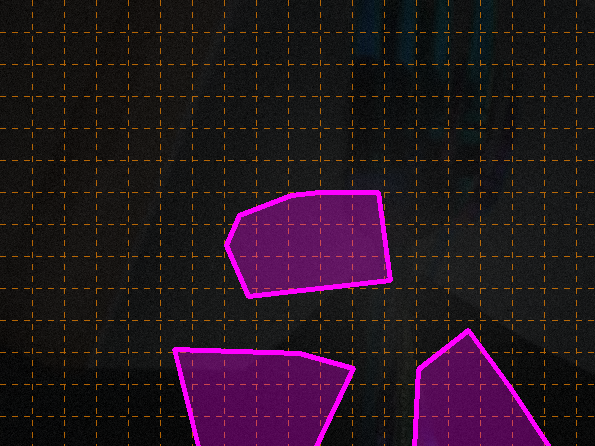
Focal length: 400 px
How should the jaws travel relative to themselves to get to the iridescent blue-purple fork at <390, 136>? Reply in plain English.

Shift 2 millimeters left, 43 millimeters up and 3 millimeters back.

